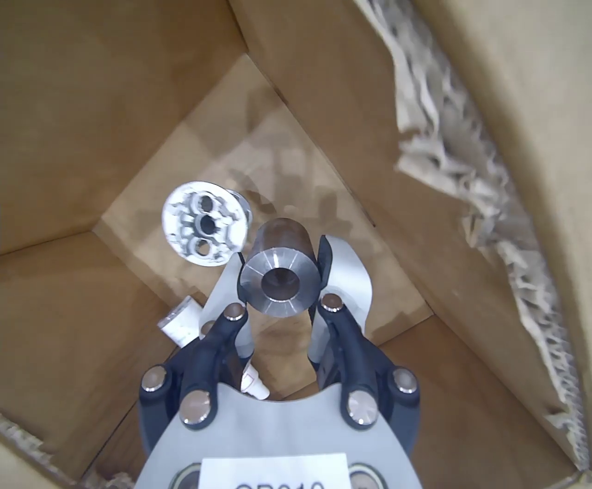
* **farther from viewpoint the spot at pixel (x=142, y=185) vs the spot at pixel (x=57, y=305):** the spot at pixel (x=142, y=185)
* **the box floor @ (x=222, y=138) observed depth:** 191 mm
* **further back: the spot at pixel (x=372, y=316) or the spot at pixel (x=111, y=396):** the spot at pixel (x=372, y=316)
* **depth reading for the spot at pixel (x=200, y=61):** 135 mm
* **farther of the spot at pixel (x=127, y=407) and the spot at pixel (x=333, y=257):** the spot at pixel (x=127, y=407)
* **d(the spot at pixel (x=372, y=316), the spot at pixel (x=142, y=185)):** 261 mm
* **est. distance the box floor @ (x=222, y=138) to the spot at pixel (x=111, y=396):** 217 mm
